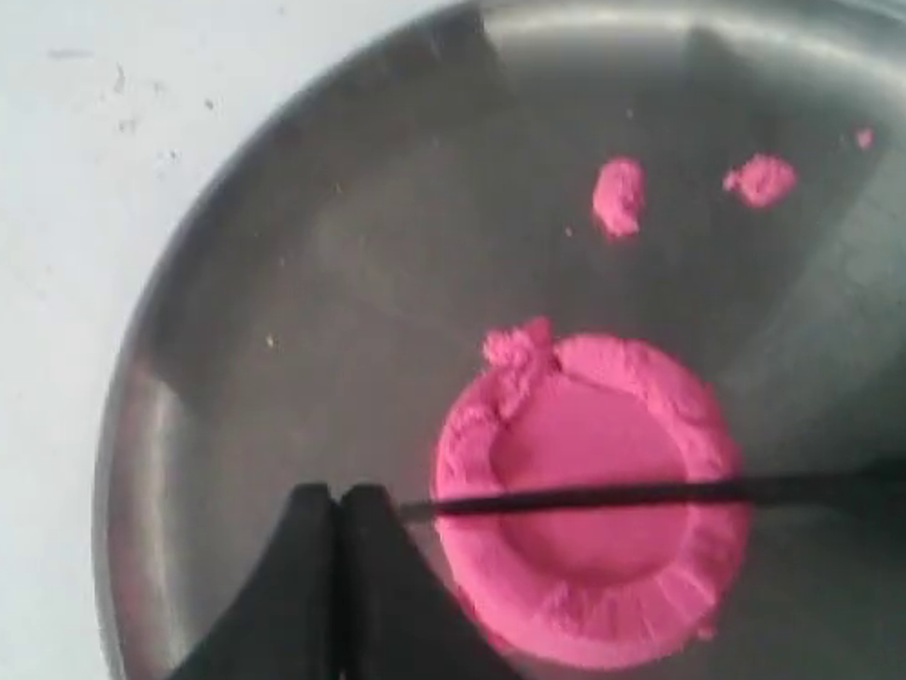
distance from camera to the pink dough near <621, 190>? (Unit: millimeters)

235 millimeters

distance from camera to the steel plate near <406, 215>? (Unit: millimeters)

248 millimeters

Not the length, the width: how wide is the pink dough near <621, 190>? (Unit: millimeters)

13 millimeters

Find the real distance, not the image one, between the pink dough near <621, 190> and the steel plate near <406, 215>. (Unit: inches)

2 inches

